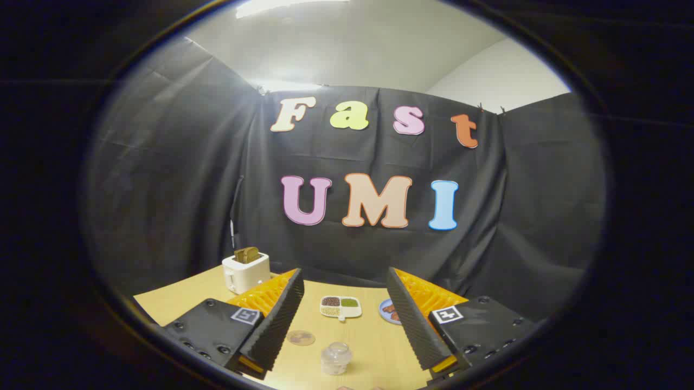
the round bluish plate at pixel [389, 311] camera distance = 53.0 cm
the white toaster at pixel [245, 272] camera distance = 52.1 cm
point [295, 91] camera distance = 110.9 cm
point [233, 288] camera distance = 49.1 cm
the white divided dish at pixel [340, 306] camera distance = 55.4 cm
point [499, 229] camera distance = 69.9 cm
